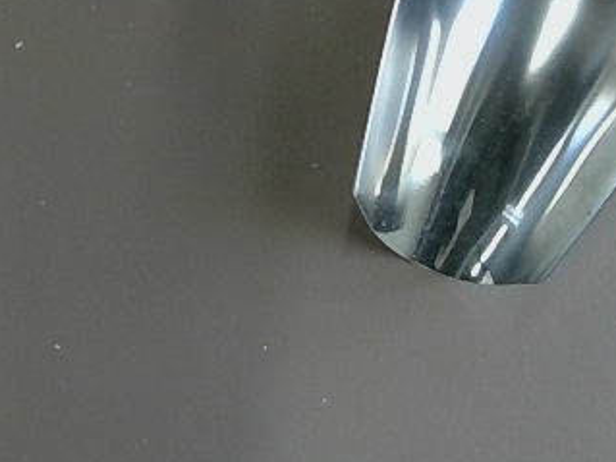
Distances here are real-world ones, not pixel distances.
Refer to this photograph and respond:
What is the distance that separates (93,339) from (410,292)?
0.11 m

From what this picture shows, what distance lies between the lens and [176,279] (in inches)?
12.19

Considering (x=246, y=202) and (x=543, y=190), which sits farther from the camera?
(x=246, y=202)

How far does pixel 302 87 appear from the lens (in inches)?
12.12

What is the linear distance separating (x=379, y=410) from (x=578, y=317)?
0.247 feet

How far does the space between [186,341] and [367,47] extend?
0.12 meters

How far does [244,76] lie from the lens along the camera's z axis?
0.31 metres

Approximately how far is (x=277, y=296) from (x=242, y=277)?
1.4 centimetres

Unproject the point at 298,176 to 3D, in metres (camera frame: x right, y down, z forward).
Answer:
(-0.003, -0.019, 0.308)

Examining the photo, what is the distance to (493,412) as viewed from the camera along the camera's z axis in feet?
1.00

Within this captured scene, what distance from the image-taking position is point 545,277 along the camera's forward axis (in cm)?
28.7

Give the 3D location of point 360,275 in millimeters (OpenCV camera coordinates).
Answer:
(18, 15, 307)

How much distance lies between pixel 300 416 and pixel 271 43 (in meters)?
0.13

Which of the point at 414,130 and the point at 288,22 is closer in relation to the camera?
the point at 414,130

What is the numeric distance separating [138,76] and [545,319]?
0.536 ft

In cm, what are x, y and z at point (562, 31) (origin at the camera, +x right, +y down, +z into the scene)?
(8.3, -6.5, 28.2)

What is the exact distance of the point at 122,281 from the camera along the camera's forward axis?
1.018 feet

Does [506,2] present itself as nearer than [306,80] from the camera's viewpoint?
Yes

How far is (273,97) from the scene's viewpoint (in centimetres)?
30.8

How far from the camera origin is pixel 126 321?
31.0 cm

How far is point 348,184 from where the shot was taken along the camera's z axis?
12.10 inches
